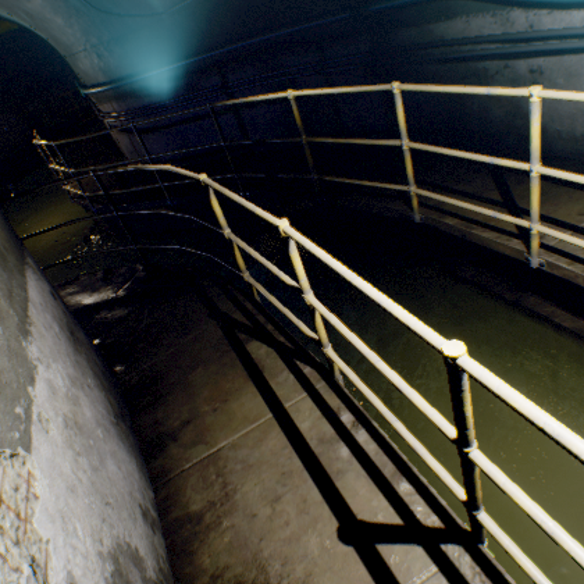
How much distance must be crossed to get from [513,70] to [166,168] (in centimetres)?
341

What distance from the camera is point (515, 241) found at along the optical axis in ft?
12.1

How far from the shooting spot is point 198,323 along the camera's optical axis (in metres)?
4.06

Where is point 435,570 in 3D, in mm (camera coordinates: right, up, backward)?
(634, -1246, -2085)

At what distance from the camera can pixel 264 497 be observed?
2573 millimetres

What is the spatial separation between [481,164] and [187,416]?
3877mm

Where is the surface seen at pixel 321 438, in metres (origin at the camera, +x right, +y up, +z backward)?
(0.17, -0.89, -2.77)

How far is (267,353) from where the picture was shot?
3483 mm

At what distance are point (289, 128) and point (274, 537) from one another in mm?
5844

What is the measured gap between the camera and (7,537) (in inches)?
46.9

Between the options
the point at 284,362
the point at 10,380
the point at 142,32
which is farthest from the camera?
the point at 142,32

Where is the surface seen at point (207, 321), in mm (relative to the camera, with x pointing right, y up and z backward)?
(-784, -270, -4036)

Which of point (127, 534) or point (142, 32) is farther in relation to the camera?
point (142, 32)

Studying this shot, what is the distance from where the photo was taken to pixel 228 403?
319cm

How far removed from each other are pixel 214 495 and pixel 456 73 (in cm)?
463

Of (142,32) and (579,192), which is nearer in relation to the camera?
(579,192)

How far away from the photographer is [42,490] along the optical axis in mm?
1498

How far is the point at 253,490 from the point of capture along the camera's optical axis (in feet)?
8.61

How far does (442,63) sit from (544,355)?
312 centimetres

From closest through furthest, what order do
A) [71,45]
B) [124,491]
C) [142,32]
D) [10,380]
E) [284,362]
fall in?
[10,380]
[124,491]
[284,362]
[142,32]
[71,45]

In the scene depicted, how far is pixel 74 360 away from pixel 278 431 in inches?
53.5

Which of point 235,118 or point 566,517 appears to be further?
point 235,118

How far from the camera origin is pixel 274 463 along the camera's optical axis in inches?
107
